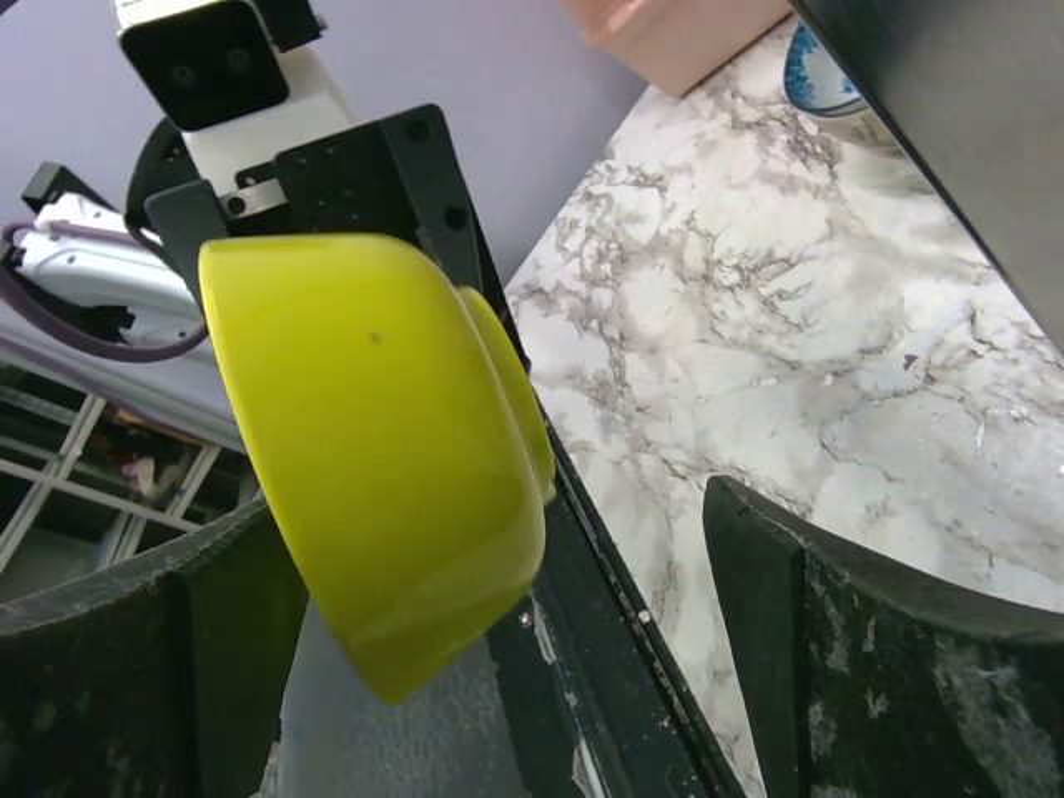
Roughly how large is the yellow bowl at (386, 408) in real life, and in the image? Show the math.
Real size ≈ 8.5 cm
Edges: (308, 236), (481, 632)
Apparent size = √((481 - 308)² + (632 - 236)²) = 432 px
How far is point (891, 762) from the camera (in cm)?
7.1
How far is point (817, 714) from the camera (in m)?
0.088
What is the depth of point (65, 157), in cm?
63.6
